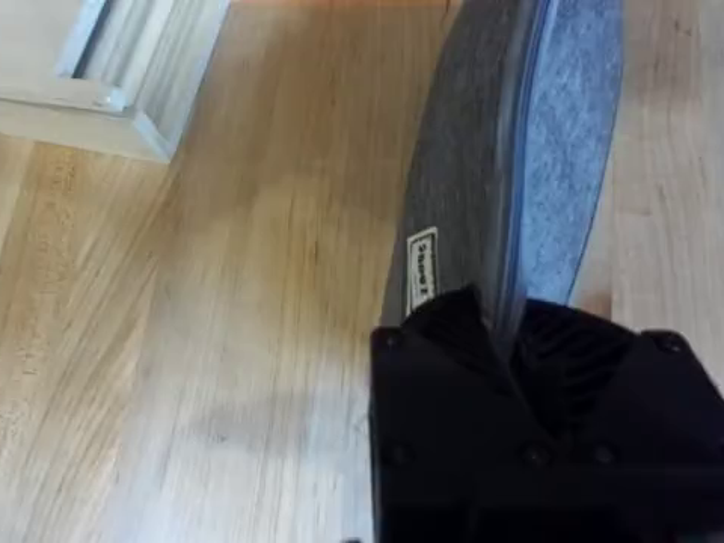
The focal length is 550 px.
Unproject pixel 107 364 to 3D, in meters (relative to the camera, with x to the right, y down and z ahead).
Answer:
(-0.129, 0.047, 0.279)

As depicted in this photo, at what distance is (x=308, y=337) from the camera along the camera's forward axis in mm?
273

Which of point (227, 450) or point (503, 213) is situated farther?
point (227, 450)

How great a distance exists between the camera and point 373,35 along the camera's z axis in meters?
0.325

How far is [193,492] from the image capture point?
256mm

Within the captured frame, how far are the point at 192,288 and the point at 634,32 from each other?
0.281m

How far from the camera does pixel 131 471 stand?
262mm

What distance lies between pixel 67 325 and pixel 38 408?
43 millimetres

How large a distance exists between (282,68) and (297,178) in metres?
0.073

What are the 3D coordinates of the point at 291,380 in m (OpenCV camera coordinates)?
(-0.034, 0.053, 0.267)

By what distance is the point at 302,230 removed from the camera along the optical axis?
29.1 centimetres

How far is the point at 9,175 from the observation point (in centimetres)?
31.8

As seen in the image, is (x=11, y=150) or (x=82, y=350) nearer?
(x=82, y=350)

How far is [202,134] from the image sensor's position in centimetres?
31.4

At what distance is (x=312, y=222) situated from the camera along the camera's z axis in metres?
0.292

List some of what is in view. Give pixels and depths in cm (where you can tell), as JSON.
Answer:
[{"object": "bag", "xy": [545, 138]}, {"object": "white label", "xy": [423, 269]}, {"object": "white block", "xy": [79, 68], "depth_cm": 26.7}]

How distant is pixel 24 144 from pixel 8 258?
0.071m

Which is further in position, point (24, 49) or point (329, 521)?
point (24, 49)
